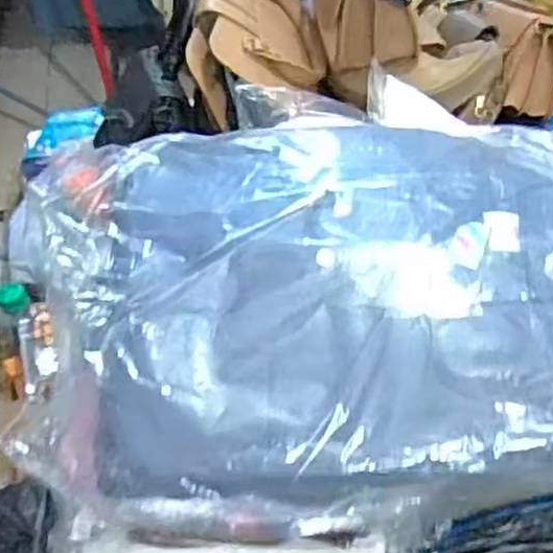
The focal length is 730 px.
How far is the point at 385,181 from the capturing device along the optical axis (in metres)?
0.54

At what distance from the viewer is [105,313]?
47.6 centimetres

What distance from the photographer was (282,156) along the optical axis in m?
0.58

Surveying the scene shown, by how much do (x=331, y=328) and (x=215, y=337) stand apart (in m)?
0.07

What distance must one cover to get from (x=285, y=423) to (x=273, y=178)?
0.19 metres

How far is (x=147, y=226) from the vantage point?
52.9 centimetres

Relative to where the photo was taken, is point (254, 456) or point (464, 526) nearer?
point (254, 456)

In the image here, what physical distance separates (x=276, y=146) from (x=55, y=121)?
1.937ft

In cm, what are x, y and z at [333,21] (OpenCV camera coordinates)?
(5.9, -26.2, 74.0)

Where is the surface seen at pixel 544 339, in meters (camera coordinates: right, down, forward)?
(0.177, 0.042, 0.468)

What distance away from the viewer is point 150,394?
1.498 feet

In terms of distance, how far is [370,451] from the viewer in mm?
449

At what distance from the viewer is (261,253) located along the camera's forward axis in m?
0.51

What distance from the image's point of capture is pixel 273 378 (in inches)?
18.35

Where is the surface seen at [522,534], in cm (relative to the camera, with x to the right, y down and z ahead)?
(23.6, 24.9, 68.8)

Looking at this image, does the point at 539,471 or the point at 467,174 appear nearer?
the point at 539,471

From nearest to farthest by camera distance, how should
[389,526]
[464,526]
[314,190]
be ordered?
[314,190] → [389,526] → [464,526]

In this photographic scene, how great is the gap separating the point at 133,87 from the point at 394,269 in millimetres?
538

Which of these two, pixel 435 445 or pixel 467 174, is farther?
pixel 467 174

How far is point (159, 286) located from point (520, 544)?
0.46 m

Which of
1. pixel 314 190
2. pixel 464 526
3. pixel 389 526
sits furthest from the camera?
pixel 464 526

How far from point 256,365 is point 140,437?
82 millimetres

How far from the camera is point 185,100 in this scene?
806mm
